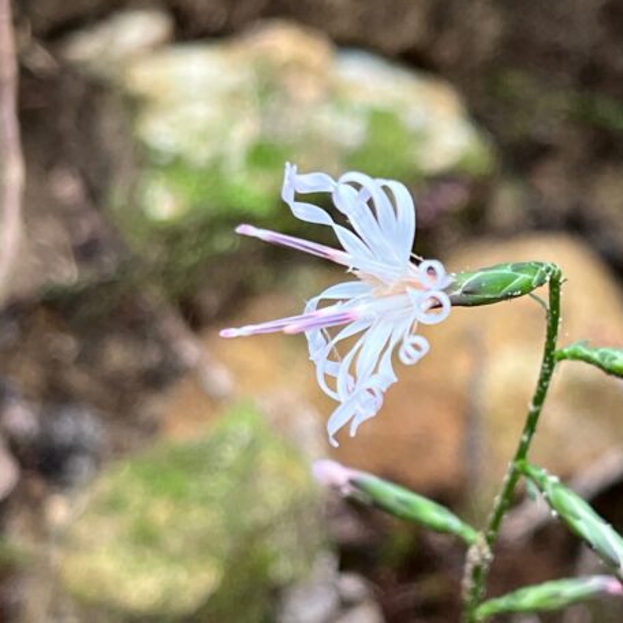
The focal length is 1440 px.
required jaw opening for the white flower = 1 in
sensor-to-blurred rock located at 461,379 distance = 10 in
est. distance the white flower located at 365,295 to the blurred rock located at 461,379 = 4 in
the white flower distance from viewpoint = 6 in
